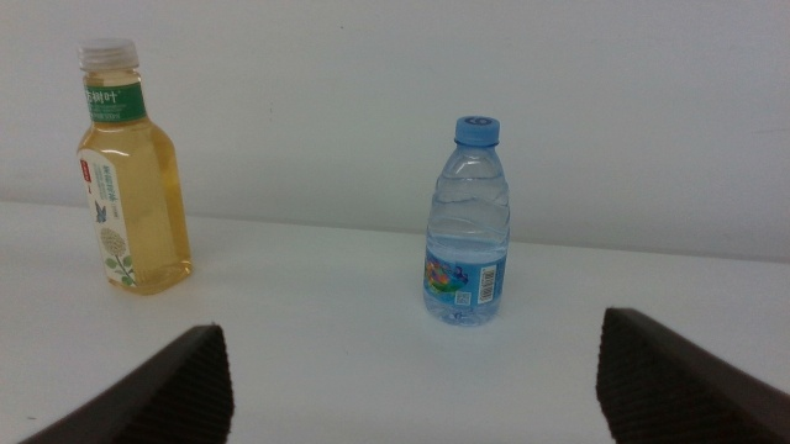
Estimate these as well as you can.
### Seen through the back of a slide of this image, which side holds the green-labelled juice bottle @ (x=125, y=153), left or right?
right

### If things can only be pushed rightward in the camera's view, which of the green-labelled juice bottle @ (x=125, y=153) or the blue cap @ (x=475, y=128) should be pushed to widen the gap between them?
the blue cap

